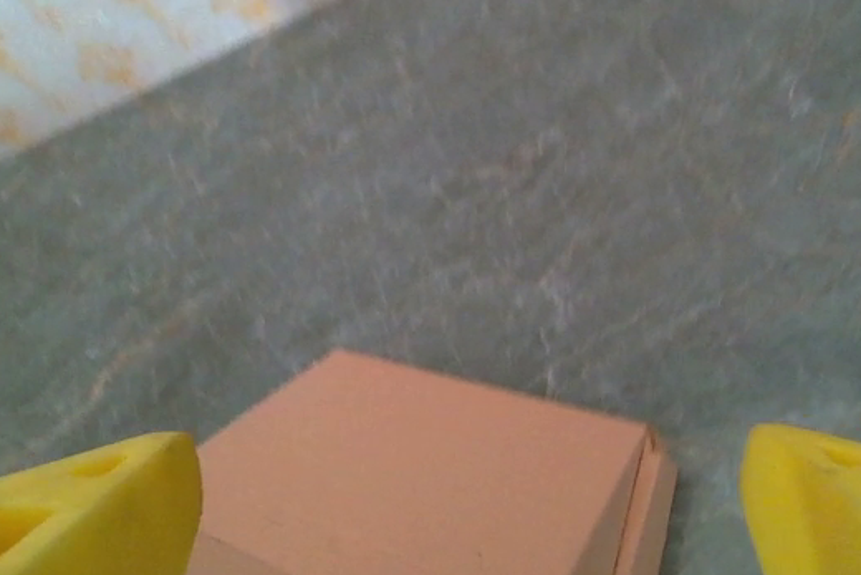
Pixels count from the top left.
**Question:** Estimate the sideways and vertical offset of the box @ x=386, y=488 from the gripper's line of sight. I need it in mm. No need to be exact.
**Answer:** 25 to the left; 95 down

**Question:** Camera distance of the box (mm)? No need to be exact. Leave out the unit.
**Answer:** 204

